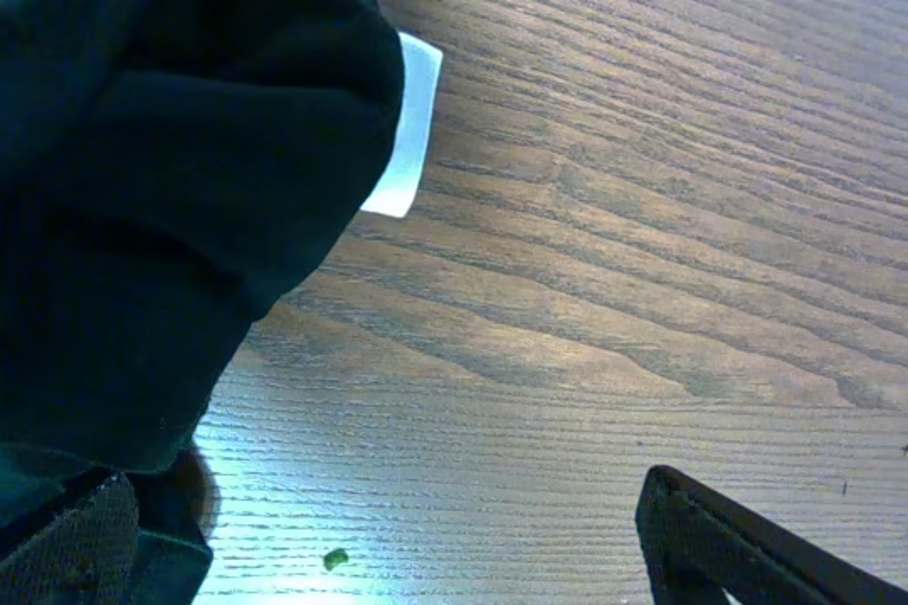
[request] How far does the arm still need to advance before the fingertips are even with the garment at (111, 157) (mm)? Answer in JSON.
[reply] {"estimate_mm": 48}
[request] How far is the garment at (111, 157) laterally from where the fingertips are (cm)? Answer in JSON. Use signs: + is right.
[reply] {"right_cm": -5.6}
